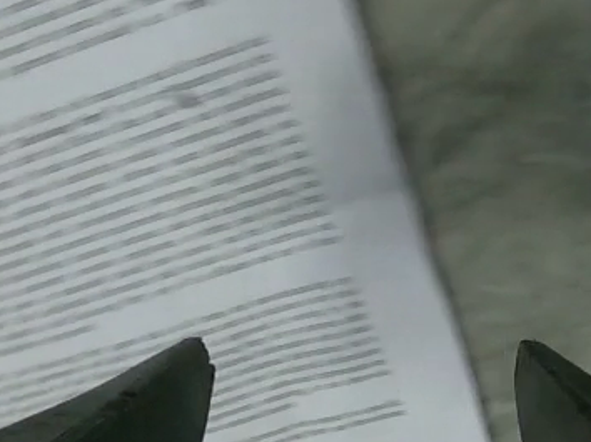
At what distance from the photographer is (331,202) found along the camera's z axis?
184 millimetres

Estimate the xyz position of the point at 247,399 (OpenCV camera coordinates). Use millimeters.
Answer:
(-15, 58, 213)

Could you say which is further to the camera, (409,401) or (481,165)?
(409,401)

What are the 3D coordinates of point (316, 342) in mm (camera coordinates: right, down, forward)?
(7, 38, 201)

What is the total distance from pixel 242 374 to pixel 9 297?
7.3cm

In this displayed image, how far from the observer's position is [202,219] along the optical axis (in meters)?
0.190

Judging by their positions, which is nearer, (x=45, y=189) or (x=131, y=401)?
(x=131, y=401)

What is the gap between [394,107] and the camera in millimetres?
171

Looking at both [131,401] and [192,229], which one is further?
[192,229]

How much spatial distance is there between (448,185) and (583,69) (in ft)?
0.149

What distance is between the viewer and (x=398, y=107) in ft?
0.562

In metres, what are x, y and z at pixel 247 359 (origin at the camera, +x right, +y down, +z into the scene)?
(-0.015, 0.043, 0.207)

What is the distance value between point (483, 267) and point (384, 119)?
0.052 metres

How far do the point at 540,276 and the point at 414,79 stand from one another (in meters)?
0.067

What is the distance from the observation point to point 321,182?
18.2 cm

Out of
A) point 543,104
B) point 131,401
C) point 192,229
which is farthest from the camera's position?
point 192,229

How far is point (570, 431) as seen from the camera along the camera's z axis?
0.099m

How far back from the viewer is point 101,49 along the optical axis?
17.7 centimetres

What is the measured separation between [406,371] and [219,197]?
7.8cm

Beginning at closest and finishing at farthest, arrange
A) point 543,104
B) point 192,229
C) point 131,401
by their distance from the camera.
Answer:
point 131,401
point 543,104
point 192,229

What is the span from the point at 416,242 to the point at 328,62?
55 millimetres

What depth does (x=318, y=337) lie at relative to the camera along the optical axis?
200 mm

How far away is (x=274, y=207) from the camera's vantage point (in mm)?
187
